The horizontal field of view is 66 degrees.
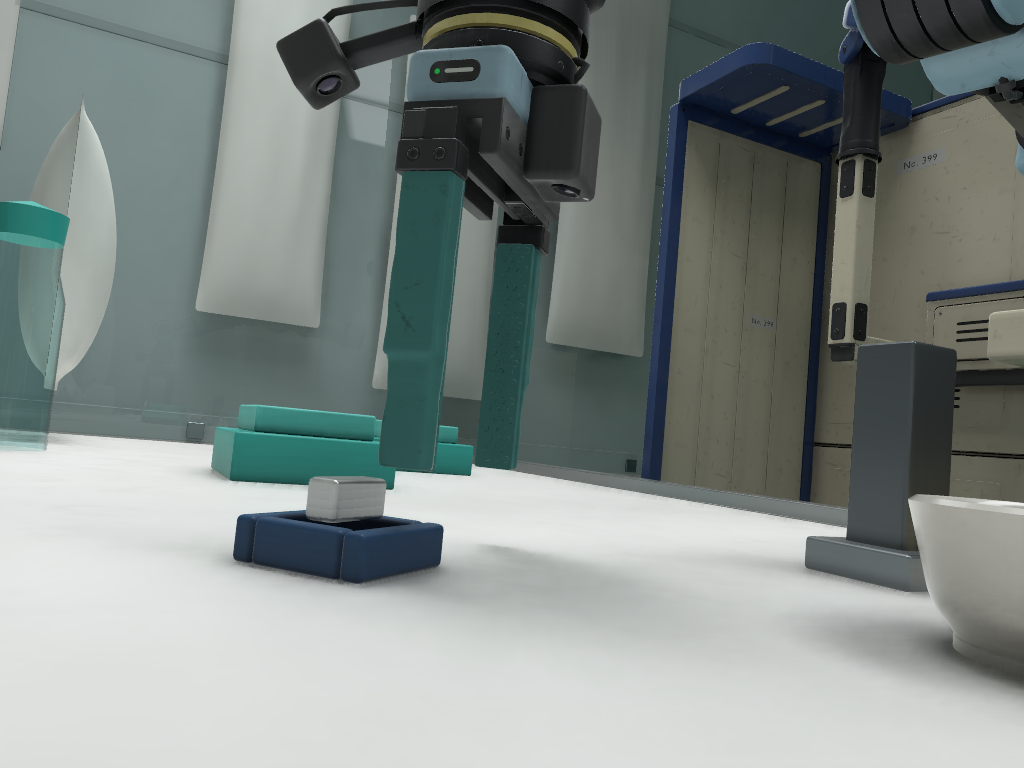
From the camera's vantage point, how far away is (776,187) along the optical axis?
1266 mm

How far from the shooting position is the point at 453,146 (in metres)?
0.258

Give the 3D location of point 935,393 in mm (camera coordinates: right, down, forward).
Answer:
(185, 4, 345)

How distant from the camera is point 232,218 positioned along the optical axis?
1385 millimetres

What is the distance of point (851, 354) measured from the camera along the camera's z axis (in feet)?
2.983

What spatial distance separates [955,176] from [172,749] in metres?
1.259

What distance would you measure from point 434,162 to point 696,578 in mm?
182

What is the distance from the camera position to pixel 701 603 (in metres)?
0.254

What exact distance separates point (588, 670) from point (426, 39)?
0.794 feet

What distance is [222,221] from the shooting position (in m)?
1.383

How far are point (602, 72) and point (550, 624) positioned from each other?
171.0 centimetres

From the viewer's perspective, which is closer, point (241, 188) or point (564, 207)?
point (241, 188)

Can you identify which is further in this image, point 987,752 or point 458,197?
point 458,197

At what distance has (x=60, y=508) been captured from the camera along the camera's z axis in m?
0.337

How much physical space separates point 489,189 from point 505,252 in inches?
1.74

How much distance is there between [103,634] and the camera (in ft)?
0.526

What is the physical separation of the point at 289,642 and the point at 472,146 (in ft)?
0.633

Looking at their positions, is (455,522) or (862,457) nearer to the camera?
(862,457)

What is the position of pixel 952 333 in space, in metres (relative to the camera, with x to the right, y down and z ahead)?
(0.578, -0.066, 1.038)

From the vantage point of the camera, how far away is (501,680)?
0.505 feet

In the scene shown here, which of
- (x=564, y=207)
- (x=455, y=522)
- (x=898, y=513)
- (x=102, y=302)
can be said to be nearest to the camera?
(x=898, y=513)

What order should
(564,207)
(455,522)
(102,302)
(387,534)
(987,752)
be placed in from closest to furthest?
1. (987,752)
2. (387,534)
3. (455,522)
4. (102,302)
5. (564,207)

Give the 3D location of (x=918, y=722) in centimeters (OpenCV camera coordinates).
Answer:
(7.8, 6.5, 15.2)
